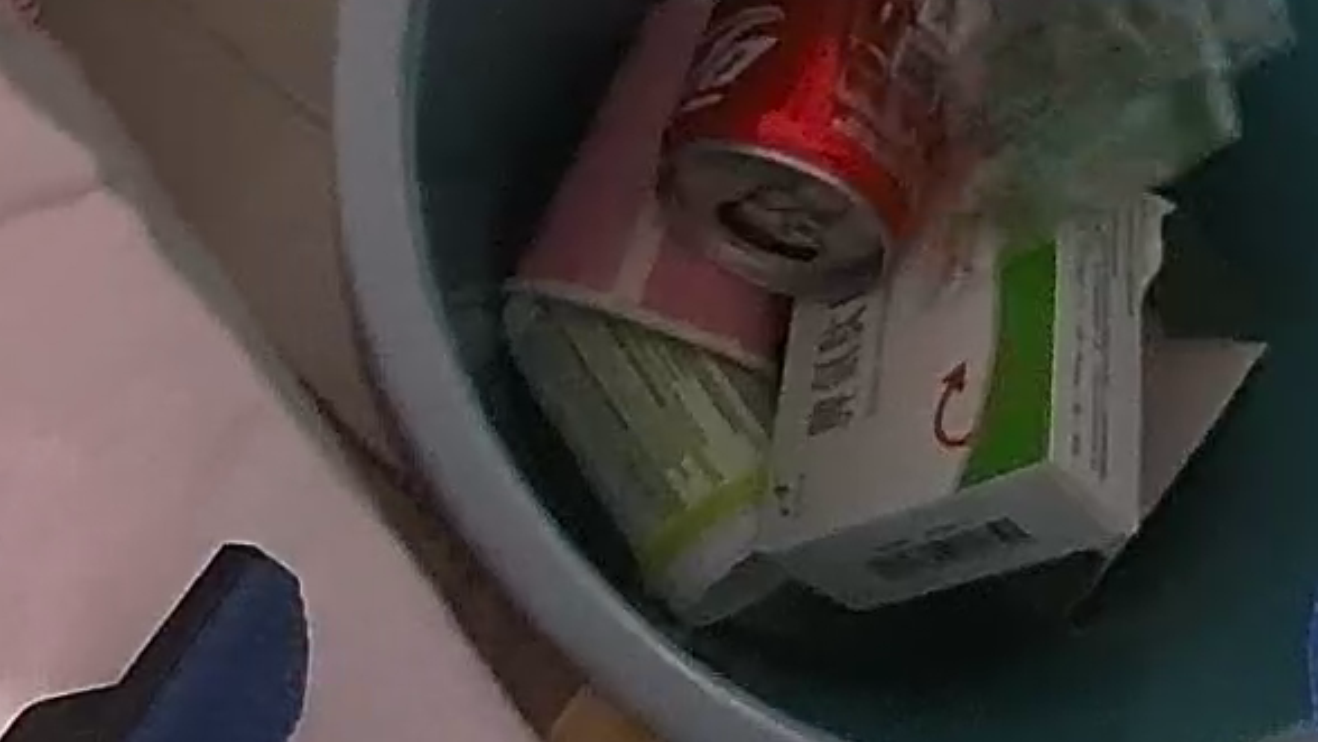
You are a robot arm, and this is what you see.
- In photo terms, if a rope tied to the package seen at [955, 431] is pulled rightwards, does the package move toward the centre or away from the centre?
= away from the centre
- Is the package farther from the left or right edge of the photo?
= left
